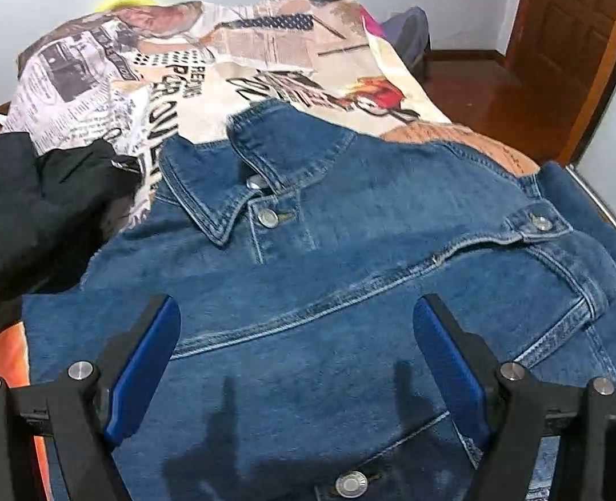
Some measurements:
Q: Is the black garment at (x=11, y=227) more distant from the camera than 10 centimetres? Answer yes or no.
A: yes
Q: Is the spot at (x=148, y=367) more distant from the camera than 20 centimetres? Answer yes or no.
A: no
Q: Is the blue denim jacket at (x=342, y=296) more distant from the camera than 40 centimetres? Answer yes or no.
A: no
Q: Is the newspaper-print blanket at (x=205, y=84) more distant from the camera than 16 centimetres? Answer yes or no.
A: yes
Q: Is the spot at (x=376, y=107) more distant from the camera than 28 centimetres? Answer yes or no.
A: yes
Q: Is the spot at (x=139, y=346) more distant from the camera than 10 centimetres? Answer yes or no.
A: no
